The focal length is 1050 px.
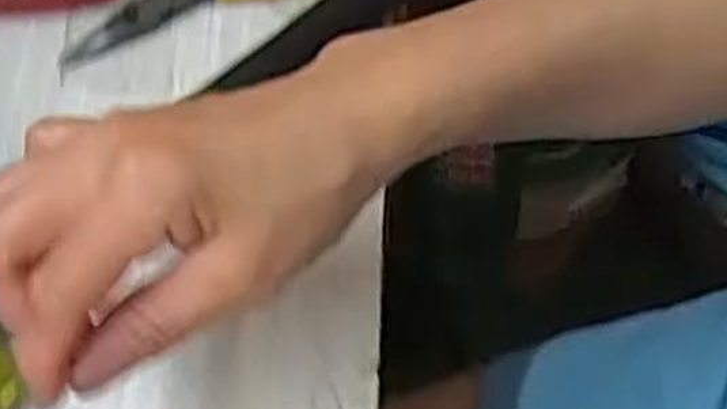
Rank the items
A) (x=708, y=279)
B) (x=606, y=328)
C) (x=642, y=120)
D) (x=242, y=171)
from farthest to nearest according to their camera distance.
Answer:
(x=708, y=279)
(x=606, y=328)
(x=642, y=120)
(x=242, y=171)

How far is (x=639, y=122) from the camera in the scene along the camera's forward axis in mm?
369

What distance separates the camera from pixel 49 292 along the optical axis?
26.2 cm

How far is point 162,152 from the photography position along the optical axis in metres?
0.262

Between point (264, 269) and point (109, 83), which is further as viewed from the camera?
point (109, 83)

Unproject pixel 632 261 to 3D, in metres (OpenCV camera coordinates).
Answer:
(0.249, 0.052, 1.022)

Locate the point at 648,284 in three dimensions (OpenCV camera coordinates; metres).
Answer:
(0.264, 0.073, 1.025)

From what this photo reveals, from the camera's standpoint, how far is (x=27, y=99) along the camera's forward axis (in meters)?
0.397

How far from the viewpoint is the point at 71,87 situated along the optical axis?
0.400 m

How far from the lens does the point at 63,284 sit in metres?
0.261

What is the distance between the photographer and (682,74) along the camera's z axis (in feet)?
1.148

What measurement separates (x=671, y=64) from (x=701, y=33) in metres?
0.013

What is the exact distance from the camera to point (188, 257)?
0.269 metres

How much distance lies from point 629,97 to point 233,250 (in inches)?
6.03

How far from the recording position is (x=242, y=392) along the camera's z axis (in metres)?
0.358

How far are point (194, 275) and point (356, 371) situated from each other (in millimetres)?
107

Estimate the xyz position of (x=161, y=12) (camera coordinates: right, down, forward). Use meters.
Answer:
(-0.081, -0.076, 0.410)

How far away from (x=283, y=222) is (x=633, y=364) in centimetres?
26.1

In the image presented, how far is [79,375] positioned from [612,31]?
0.187 metres

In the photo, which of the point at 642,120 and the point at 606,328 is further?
the point at 606,328

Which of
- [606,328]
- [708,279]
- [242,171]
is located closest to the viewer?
[242,171]
